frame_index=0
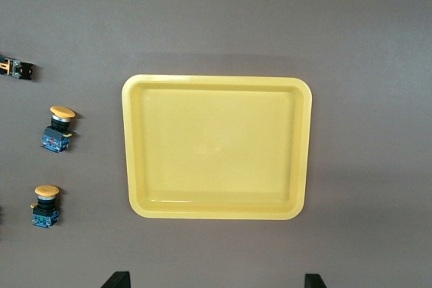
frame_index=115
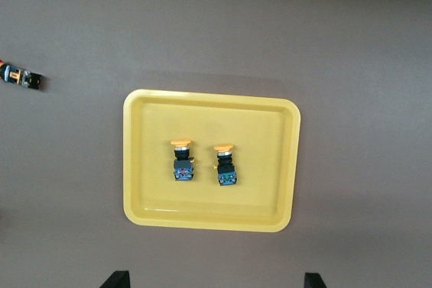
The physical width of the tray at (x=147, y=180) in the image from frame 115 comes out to 33 centimetres.
